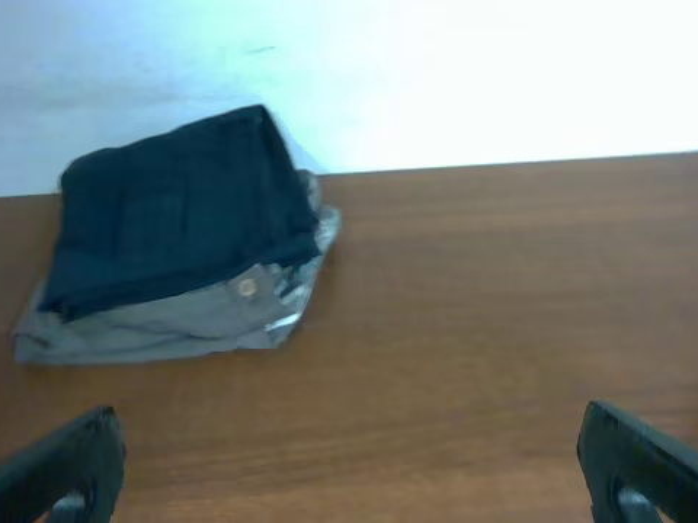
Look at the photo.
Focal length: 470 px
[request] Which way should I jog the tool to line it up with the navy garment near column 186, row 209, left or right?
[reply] Left
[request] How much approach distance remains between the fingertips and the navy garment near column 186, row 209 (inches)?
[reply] Roughly 15 inches
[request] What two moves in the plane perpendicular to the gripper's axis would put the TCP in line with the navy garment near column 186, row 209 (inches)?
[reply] Left: 7 inches, down: 4 inches
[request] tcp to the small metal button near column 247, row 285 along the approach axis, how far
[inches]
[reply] Roughly 11 inches
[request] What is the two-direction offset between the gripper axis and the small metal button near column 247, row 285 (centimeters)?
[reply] Left: 9 centimeters, down: 13 centimeters
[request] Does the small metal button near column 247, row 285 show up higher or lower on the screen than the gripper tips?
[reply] Higher
